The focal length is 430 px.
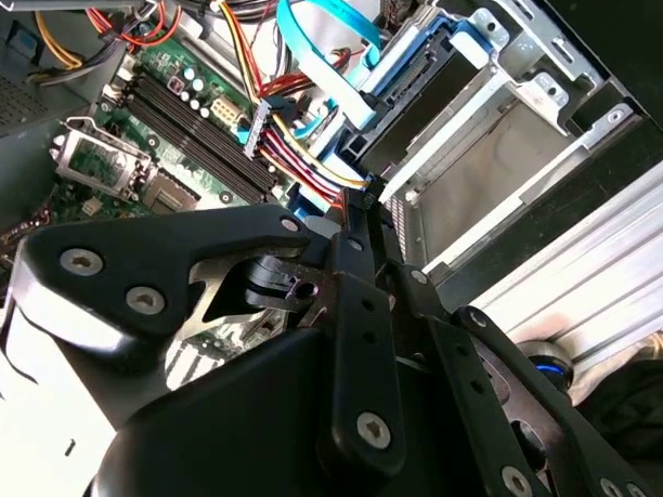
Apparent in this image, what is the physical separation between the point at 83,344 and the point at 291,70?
0.280m

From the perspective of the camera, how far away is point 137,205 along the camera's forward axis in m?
0.386

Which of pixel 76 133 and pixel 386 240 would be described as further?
pixel 76 133

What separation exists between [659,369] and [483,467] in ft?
2.489

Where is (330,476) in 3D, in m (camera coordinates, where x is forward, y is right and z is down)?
(0.062, 0.000, 0.034)

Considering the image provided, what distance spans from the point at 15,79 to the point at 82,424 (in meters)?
0.351

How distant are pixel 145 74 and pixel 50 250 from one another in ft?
0.977

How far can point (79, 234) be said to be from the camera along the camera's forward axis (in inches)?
2.98

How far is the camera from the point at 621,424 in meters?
0.655

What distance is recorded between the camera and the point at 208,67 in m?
0.323

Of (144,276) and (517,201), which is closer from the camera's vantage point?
(144,276)

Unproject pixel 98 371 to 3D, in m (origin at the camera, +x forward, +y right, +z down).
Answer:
(0.067, -0.037, 0.020)

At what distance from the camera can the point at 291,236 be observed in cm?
11.0

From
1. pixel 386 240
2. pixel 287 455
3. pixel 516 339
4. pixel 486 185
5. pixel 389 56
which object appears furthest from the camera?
pixel 516 339

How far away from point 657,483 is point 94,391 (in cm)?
78.1

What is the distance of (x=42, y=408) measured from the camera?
7.5cm

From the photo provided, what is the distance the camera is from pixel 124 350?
2.63 inches

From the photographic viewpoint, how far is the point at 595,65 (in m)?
0.155

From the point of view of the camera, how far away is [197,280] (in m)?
0.093

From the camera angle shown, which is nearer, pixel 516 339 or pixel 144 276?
pixel 144 276

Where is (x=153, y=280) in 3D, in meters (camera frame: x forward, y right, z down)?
(0.075, -0.031, 0.006)

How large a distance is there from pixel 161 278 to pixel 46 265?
18mm

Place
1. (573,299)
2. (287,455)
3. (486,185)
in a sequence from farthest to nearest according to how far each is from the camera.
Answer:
1. (573,299)
2. (486,185)
3. (287,455)
